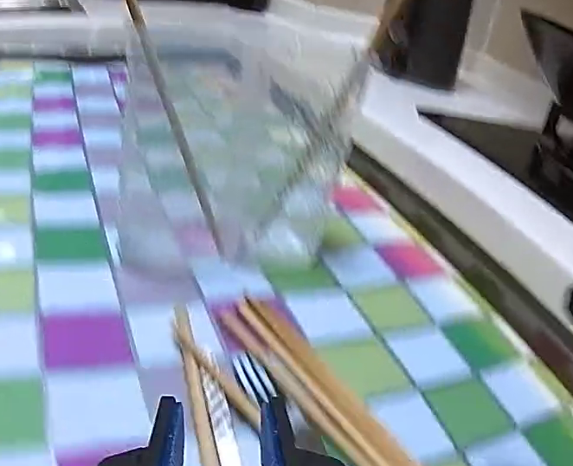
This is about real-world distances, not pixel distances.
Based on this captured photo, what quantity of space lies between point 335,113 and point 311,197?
0.06 m

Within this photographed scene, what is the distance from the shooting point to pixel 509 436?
0.28m

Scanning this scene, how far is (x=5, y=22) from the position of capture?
728mm

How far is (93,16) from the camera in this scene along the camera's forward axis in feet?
2.81

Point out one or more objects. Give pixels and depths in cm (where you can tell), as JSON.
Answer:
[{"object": "clear glass", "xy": [224, 165]}, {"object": "fork", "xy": [254, 382], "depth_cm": 27.5}, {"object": "black kettle", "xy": [432, 9], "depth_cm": 75.7}]

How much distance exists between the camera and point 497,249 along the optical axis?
428 mm

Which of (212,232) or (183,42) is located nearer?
(183,42)

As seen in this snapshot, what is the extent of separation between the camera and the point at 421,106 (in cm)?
70.0

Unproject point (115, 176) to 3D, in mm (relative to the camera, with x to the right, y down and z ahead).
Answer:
(-146, -51, 441)

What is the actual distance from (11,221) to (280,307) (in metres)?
0.20

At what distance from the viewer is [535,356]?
35.7cm

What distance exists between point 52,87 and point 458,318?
20.80 inches

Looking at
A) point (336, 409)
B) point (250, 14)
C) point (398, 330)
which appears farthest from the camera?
point (250, 14)

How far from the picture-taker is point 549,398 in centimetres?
31.4

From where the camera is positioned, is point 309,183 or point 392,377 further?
point 309,183

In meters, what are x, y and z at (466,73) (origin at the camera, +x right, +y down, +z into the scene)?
(0.413, -0.365, 1.131)

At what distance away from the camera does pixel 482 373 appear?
32.2 cm

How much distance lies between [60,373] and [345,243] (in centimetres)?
24.8
